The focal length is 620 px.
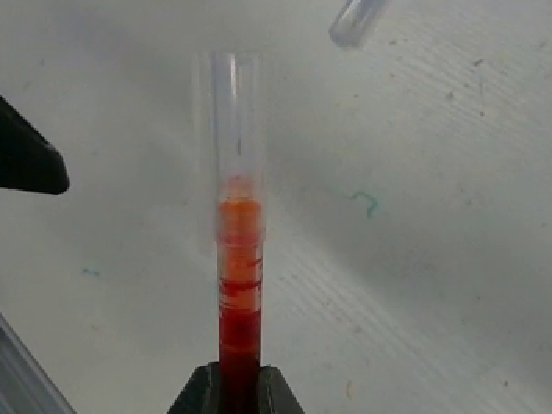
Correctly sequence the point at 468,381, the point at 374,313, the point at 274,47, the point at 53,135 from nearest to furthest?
the point at 468,381 < the point at 374,313 < the point at 274,47 < the point at 53,135

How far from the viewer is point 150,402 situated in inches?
14.31

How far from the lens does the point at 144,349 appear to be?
37.0cm

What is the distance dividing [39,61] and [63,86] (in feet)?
0.114

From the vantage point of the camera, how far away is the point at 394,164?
305 mm

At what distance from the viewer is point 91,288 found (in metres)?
0.399

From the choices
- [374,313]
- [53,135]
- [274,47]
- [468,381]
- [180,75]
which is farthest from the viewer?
[53,135]

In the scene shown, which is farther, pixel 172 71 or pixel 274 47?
pixel 172 71

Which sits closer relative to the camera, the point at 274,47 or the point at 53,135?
the point at 274,47

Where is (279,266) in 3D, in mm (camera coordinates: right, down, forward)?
(1, 32, 330)

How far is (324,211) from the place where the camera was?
0.321 metres

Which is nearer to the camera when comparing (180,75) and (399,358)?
(399,358)

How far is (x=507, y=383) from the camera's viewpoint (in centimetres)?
26.7

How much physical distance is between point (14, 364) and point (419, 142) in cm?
32.2

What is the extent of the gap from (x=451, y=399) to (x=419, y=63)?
0.521 ft

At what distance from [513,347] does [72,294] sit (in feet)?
0.915

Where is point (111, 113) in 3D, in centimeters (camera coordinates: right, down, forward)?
(-10.8, -6.1, 40.7)

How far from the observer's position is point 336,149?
0.321m

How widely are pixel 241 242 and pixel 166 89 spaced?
0.907 ft

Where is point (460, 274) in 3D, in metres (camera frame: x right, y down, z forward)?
(0.084, 0.031, 0.283)

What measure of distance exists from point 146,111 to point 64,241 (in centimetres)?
10.8

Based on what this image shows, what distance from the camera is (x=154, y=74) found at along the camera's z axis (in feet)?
1.283

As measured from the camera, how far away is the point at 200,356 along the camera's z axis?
0.349 m
